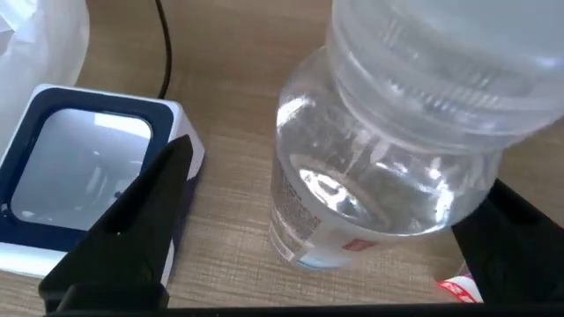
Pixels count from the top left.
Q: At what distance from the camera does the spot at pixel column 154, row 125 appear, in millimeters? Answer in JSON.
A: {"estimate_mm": 176}
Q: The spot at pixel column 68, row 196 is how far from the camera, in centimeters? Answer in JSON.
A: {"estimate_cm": 16.7}
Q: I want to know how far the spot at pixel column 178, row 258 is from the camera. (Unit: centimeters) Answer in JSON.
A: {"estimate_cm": 21.2}
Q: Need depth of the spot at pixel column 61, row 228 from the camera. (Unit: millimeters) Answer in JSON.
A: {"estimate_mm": 154}
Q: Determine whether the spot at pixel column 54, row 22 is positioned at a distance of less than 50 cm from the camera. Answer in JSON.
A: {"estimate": true}
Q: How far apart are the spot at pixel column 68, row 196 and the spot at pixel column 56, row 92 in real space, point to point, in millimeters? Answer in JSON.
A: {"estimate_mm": 67}
